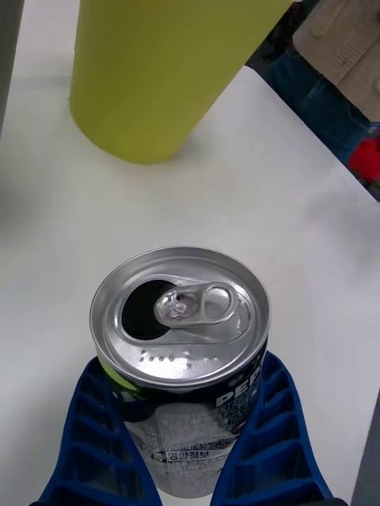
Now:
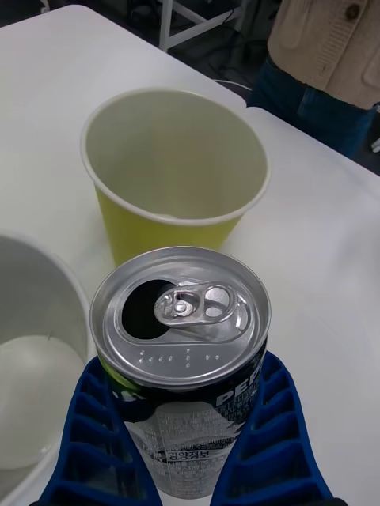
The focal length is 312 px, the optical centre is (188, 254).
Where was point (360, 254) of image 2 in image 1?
[328, 218]
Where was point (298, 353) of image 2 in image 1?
[258, 273]
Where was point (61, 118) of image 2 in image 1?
out of view
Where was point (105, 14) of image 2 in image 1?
out of view
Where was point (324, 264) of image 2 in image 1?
[296, 211]
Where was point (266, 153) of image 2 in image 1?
out of view
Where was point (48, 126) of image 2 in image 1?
out of view
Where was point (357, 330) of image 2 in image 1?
[318, 276]
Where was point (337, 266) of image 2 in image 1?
[307, 218]
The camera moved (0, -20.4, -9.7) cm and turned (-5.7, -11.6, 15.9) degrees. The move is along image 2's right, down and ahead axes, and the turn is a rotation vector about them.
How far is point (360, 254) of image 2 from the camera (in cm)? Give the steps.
Match in image 1: (328, 218)
Lens distortion: small
Corrected for the turn = (328, 218) rotated by (5.7, 11.6, -15.9) degrees = (394, 128)
Shift in y = 128 - 254 = -126 px
Pixels from centre = 128 - 254 = -126 px
Depth = (focal length × move down - pixels from centre × move ahead) / shift = (312 × (-20.4) - (-126) × (-9.7)) / (-126) = (-6364.8 - 1222.2) / (-126) = -7587 / (-126) = 60.2 cm
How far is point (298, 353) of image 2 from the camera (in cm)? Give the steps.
Match in image 1: (258, 273)
Lens distortion: small
Corrected for the turn = (258, 273) rotated by (5.7, 11.6, -15.9) degrees = (326, 212)
Shift in y = 212 - 353 = -141 px
Pixels from centre = 212 - 254 = -42 px
Depth = (focal length × move down - pixels from centre × move ahead) / shift = (312 × (-20.4) - (-42) × (-9.7)) / (-141) = (-6364.8 - 407.4) / (-141) = -6772.2 / (-141) = 48.0 cm
